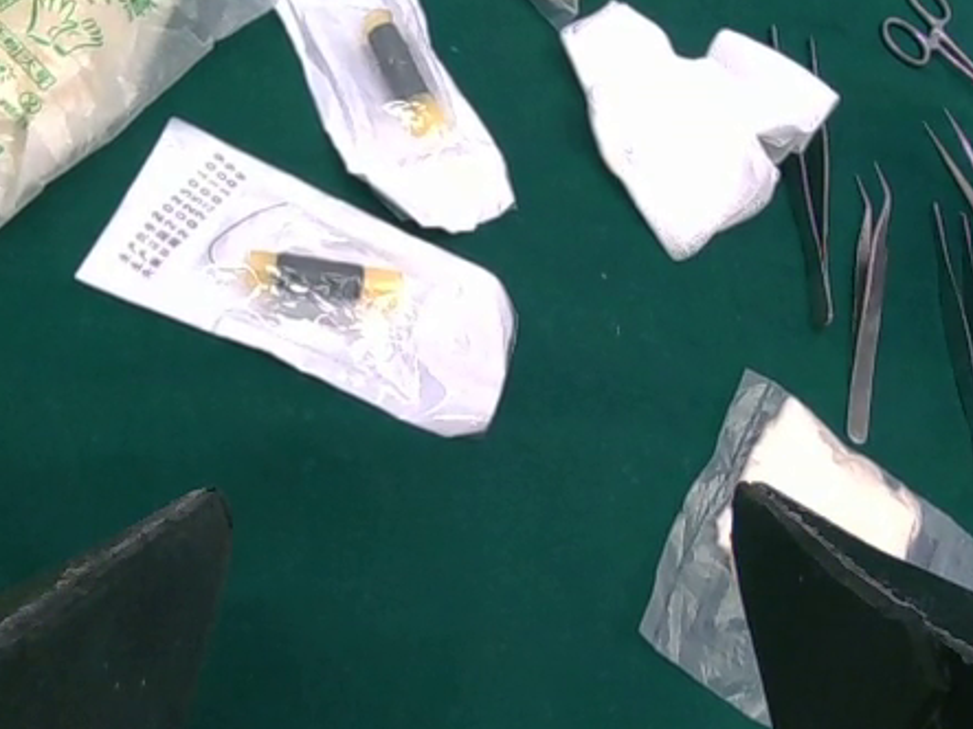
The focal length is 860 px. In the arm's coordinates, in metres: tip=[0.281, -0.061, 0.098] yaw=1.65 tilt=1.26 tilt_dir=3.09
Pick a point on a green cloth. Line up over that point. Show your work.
Green cloth: pixel (433, 694)
Going straight down, the gripper lands at: (362, 565)
Offset right in the image ≈ 0.021 m
Offset up in the image ≈ -0.031 m
Image right, in the arm's axes = (cos(yaw), sin(yaw)) = (cos(1.65), sin(1.65)) = (-0.079, 0.997)
Image up, in the arm's axes = (-sin(yaw), cos(yaw)) = (-0.997, -0.079)
Move = offset right × image right + offset up × image up = 0.021 × (-0.079, 0.997) + (-0.031) × (-0.997, -0.079) = (0.029, 0.023) m
Target = tip + move = (0.281, -0.061) + (0.029, 0.023) = (0.310, -0.038) m
Length of the move = √(0.029² + 0.023²) = 0.037 m
Lined up before the move (within 0.02 m)? 0.037 ≥ 0.02, so no
